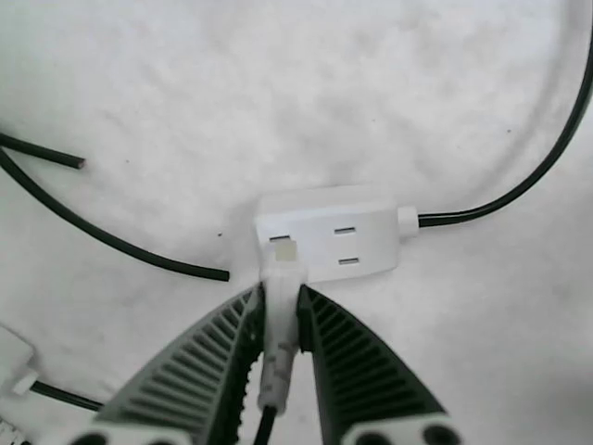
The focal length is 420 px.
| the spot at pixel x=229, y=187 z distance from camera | 136 millimetres |
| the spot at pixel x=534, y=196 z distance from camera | 139 millimetres |
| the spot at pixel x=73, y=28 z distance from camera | 113 millimetres |
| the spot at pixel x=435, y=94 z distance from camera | 123 millimetres |
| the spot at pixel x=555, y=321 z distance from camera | 166 millimetres |
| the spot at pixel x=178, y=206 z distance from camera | 139 millimetres |
